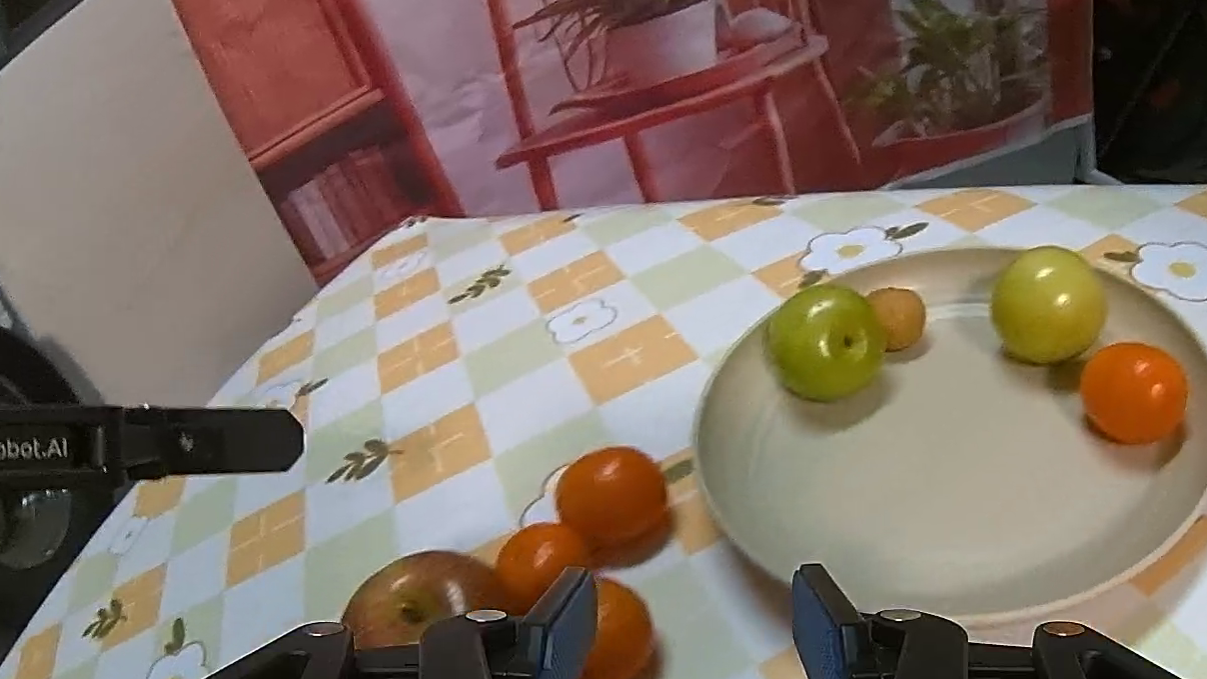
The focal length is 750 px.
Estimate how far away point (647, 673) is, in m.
0.235
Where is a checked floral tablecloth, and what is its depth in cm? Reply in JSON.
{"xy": [490, 349], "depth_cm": 42.9}
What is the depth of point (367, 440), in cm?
39.5
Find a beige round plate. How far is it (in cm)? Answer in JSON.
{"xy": [929, 509], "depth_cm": 24.7}
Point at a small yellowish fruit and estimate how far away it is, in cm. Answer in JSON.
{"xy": [896, 319], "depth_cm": 30.1}
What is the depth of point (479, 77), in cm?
80.0
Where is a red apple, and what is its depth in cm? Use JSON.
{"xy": [415, 599], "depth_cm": 21.2}
